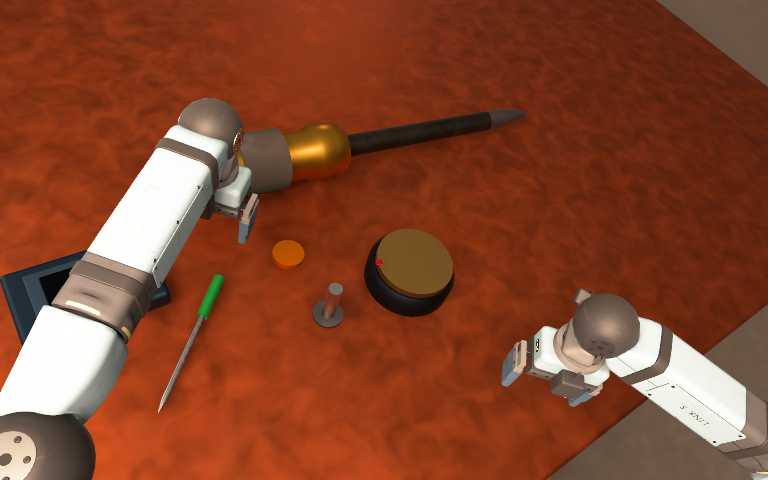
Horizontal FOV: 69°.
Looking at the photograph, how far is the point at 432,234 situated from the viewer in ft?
3.930

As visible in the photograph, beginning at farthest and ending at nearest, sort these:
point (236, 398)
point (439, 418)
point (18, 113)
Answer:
point (18, 113)
point (439, 418)
point (236, 398)

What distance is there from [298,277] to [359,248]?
0.144m

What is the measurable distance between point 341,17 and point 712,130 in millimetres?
1166

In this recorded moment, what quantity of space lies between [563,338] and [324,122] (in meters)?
0.668

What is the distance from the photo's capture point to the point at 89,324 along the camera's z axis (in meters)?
0.511

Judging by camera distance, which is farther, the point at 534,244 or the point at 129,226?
the point at 534,244

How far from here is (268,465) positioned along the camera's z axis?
0.846 metres

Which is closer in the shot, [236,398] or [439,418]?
[236,398]

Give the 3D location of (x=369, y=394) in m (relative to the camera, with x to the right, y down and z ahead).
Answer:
(-0.024, 0.260, 0.950)

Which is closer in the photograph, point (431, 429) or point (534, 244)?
point (431, 429)

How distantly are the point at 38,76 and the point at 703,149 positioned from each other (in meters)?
1.726

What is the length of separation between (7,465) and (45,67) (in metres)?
1.054

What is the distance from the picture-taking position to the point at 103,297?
20.85 inches

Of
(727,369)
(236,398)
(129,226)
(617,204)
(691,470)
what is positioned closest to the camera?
(129,226)

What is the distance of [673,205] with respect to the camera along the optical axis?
1.452 m

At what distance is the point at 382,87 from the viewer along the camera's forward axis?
1459 millimetres

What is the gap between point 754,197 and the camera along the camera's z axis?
155.9cm

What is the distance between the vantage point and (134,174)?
1107mm

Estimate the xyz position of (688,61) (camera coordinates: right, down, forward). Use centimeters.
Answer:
(105.4, -61.8, 195.1)

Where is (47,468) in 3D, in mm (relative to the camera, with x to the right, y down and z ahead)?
(-266, 180, 445)

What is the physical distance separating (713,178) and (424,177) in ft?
2.843

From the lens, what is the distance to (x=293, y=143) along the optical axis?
1106mm
